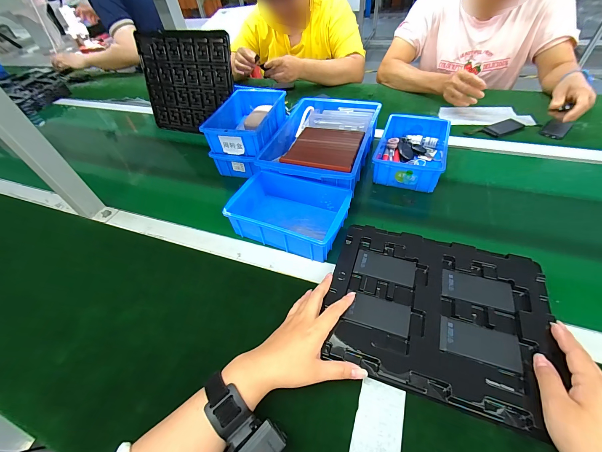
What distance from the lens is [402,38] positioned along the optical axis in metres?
0.901

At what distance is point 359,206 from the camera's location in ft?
1.744

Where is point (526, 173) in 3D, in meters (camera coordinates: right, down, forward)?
(0.471, -0.110, 0.558)

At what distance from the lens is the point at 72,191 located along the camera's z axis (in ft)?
1.779

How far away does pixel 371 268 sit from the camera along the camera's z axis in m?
0.404

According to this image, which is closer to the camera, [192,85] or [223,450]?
[223,450]

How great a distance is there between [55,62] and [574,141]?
1.971 metres

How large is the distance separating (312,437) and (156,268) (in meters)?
0.352

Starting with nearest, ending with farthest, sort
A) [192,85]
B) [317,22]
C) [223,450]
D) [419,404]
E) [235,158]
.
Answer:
[223,450] → [419,404] → [235,158] → [192,85] → [317,22]

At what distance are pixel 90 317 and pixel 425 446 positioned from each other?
1.609 feet

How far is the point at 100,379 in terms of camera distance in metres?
0.357

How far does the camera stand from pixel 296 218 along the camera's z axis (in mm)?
524

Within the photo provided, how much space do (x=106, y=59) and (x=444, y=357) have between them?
1.801m

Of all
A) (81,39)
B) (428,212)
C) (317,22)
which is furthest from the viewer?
(81,39)

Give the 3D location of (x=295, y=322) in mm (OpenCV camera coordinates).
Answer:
(-7, 124, 342)

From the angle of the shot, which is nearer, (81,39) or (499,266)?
(499,266)

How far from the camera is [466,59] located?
0.875 m

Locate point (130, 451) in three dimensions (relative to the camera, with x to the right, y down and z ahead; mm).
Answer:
(-167, 221, 261)

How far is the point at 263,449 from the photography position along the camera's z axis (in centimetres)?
26.4

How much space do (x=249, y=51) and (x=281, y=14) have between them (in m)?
0.259

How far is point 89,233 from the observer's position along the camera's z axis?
512 mm

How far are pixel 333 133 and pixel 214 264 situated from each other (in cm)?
37.4

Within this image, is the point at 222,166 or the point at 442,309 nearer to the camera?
the point at 442,309
